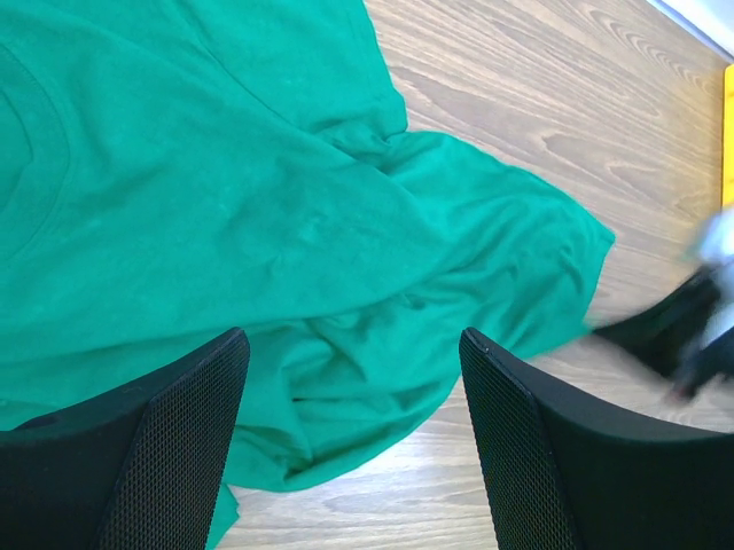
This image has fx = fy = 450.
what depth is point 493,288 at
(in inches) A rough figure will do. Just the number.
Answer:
16
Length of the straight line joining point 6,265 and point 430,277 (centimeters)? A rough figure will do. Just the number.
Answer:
29
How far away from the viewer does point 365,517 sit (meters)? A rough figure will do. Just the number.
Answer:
0.35
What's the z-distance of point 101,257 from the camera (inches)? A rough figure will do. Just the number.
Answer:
11
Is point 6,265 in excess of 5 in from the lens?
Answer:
yes
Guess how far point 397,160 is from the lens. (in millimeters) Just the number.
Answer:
378
